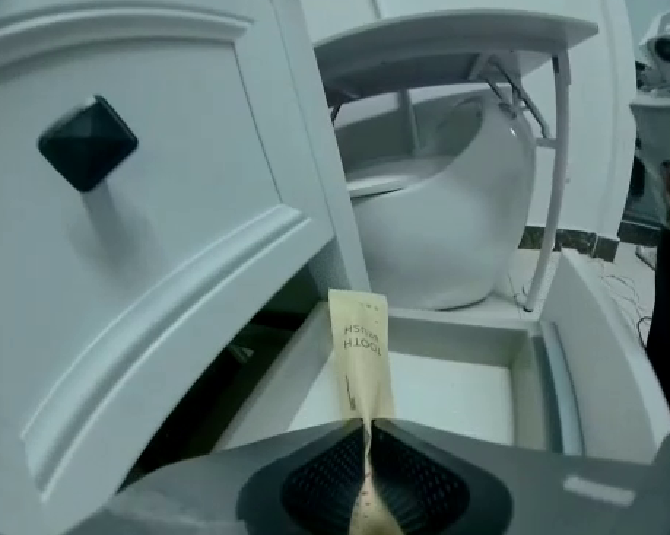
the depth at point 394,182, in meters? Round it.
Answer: 0.49 meters.
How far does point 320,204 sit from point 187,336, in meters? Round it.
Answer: 0.14 meters.
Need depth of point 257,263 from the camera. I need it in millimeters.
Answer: 121 millimeters.
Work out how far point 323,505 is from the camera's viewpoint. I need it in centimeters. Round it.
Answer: 6 centimeters.
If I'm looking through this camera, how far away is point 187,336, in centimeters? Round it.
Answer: 8 centimeters.
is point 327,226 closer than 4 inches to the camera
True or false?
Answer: False.
